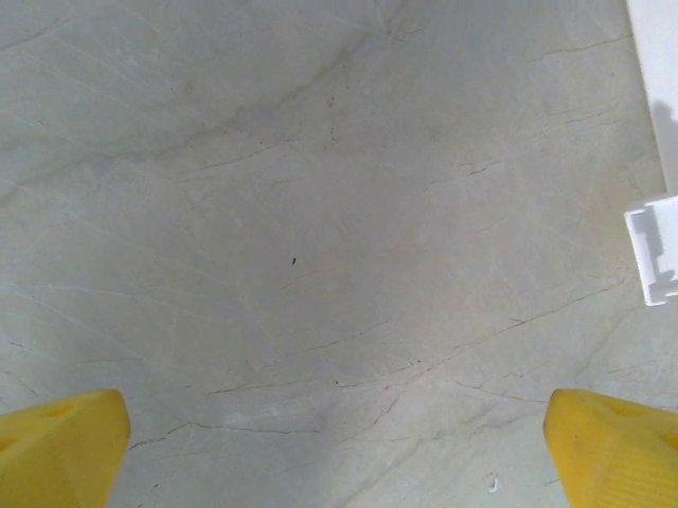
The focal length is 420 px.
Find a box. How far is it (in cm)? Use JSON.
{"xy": [652, 249], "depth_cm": 18.3}
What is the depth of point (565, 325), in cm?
21.4
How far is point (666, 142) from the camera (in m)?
0.195
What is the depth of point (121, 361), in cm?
17.4
